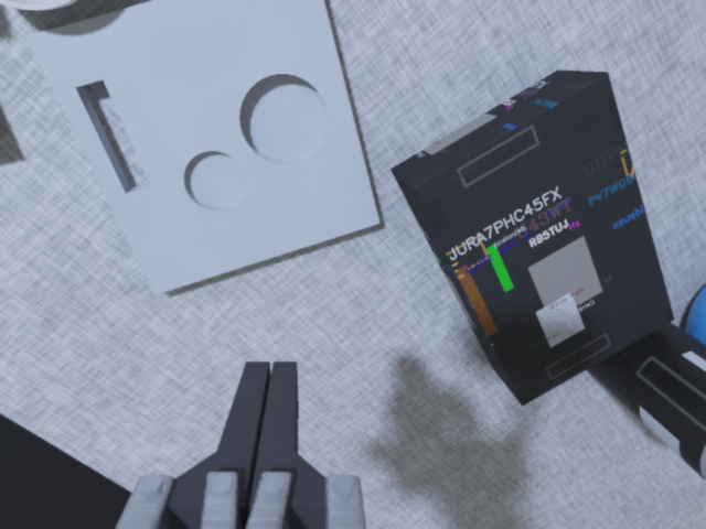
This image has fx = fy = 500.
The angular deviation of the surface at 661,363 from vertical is 0°.
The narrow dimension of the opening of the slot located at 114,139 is 14 mm.
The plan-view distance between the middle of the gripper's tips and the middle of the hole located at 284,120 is 60 mm.
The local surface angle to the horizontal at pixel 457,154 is 89°.
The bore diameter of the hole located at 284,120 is 47 mm.
